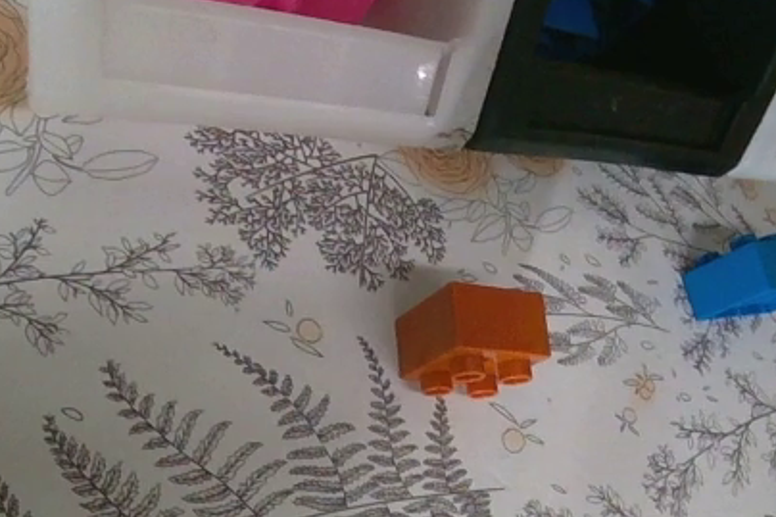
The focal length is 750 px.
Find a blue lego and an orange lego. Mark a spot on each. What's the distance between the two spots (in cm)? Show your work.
Blue lego: at (765, 275), depth ~ 26.2 cm
Orange lego: at (471, 337), depth ~ 19.7 cm
Gap across the image ~ 11.7 cm
Depth gap = 26.2 - 19.7 = 6.5 cm
Distance = sqrt(gap across the image**2 + depth gap**2) = sqrt(11.7**2 + 6.5**2) = 13.4 cm
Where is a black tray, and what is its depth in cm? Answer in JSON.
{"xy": [632, 110], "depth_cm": 24.2}
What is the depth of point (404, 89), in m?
0.203
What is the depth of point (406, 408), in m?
0.219
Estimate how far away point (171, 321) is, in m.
0.196
